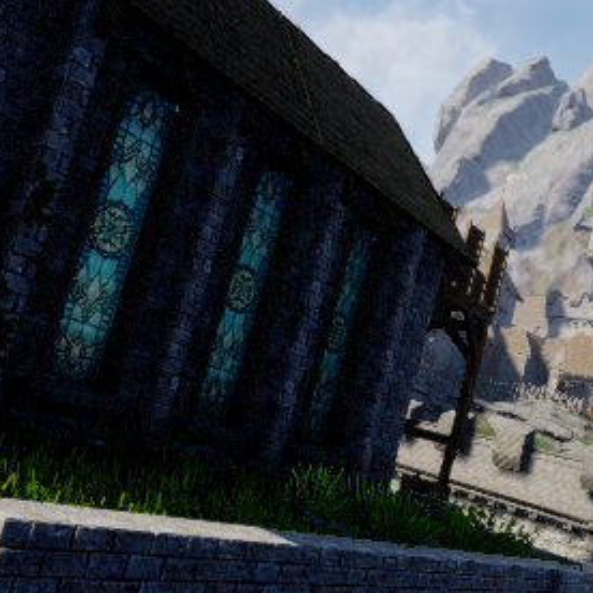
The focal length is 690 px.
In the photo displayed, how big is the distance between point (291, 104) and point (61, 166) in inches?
203

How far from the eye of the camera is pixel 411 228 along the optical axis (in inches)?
625

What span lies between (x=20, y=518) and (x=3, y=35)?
263 inches

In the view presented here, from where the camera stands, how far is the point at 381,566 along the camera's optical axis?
7.75 meters

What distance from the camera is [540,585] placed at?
1140cm

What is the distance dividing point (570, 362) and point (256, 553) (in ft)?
271

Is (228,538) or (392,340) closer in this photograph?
(228,538)

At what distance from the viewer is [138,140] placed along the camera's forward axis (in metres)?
10.3

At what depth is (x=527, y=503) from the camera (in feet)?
115

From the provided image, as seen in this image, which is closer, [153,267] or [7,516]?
[7,516]

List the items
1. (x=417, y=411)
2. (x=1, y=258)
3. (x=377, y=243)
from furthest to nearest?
(x=417, y=411) > (x=377, y=243) > (x=1, y=258)

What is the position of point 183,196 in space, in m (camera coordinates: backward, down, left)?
(-10.76, -1.58, 1.84)

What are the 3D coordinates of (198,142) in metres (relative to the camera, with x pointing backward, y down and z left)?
(-10.91, -2.45, 1.63)

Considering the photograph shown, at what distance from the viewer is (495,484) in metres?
36.0

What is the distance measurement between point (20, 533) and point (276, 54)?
1093cm

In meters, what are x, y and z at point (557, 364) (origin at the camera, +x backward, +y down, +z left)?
(-83.09, 7.61, -28.03)

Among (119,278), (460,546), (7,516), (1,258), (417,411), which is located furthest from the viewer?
(417,411)

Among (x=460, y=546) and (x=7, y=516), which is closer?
(x=7, y=516)

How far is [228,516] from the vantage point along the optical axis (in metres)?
8.73

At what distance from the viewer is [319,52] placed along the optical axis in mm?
15588

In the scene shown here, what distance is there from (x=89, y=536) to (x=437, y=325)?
2128cm

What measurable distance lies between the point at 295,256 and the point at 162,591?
840 cm

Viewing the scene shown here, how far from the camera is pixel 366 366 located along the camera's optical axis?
15.2m
